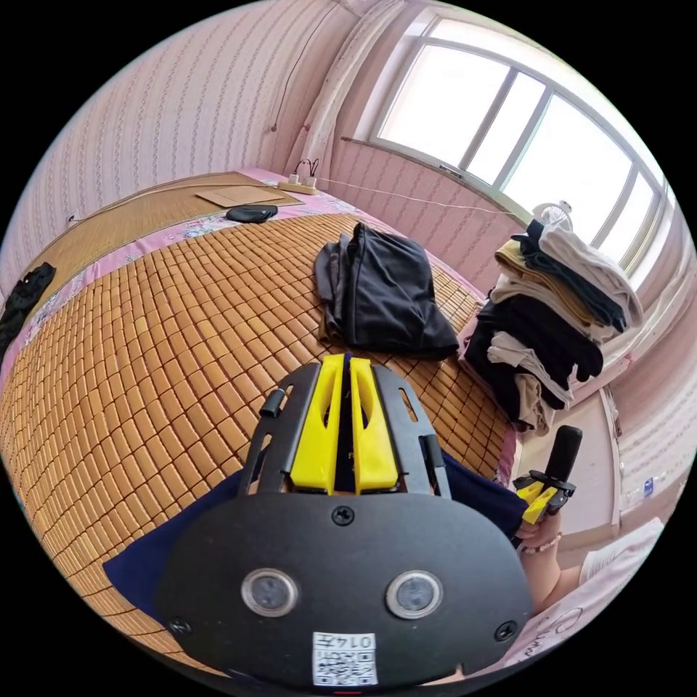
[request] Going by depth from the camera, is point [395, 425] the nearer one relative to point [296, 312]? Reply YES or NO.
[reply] YES
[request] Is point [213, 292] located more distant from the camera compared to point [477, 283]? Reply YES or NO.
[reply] NO
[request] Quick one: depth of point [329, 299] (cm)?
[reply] 35.9 cm
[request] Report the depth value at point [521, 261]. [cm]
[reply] 27.6 cm
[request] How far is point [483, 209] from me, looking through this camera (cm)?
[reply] 88.1 cm
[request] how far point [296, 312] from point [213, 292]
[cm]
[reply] 16.5 cm
